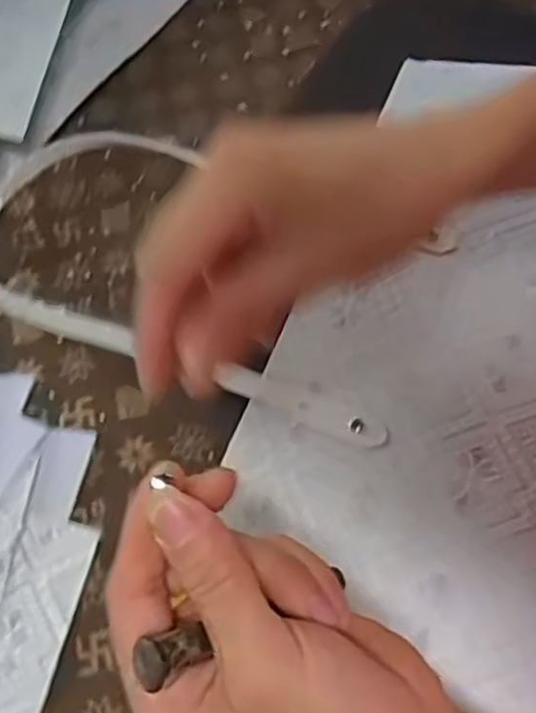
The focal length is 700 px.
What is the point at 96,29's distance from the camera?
0.541m

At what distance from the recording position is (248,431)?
16.50 inches

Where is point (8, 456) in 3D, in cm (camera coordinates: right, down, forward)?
(-15.3, 5.7, 44.2)

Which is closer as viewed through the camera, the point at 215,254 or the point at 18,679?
the point at 215,254

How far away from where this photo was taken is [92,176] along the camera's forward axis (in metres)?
0.511

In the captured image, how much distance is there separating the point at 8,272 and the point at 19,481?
0.149 m

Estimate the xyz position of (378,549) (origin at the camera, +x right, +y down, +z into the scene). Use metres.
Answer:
(0.061, 0.102, 0.390)

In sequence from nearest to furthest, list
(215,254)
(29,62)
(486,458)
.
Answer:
(215,254)
(486,458)
(29,62)

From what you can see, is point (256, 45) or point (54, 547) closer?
point (54, 547)

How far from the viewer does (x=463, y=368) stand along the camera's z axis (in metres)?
0.414

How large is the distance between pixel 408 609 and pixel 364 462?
0.078 m

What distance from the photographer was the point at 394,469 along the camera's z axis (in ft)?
1.322

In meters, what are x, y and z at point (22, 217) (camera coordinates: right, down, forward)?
(-0.175, -0.102, 0.508)

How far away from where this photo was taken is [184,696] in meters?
0.255

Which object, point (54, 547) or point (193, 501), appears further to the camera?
point (54, 547)

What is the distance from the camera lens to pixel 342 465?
0.409m

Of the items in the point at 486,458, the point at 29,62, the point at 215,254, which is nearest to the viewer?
the point at 215,254

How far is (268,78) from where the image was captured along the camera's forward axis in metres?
0.521

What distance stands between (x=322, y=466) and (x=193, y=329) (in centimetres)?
19.5

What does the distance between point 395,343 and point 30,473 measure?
0.231 meters

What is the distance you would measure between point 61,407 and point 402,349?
0.217 metres

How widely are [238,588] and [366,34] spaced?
1.431 feet

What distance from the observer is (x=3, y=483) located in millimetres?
436
